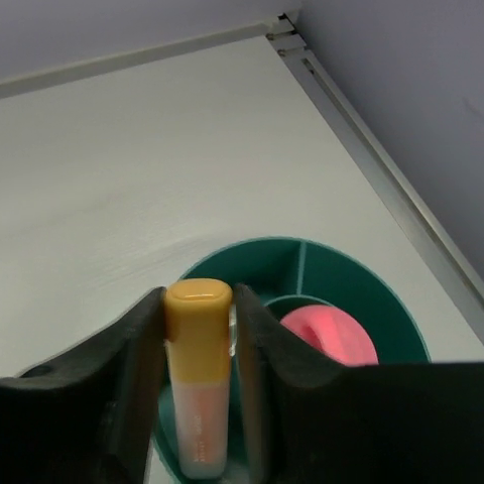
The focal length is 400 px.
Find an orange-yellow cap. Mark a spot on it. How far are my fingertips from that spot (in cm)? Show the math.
Where the fingertips would meet: at (199, 296), depth ≈ 14.9 cm
Orange-yellow cap: at (197, 303), depth ≈ 13.6 cm
Ahead = object depth − fingertip depth = 13.6 − 14.9 = -1.3 cm
Right of the fingertips ≈ 0.0 cm
Down from the fingertips ≈ 0.1 cm
Straight-line distance = √(ahead² + right² + down²) = √((-1.3)² + 0.0² + 0.1²) = 1.3 cm
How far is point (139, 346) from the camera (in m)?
0.105
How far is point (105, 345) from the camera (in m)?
0.092
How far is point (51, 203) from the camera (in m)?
0.336
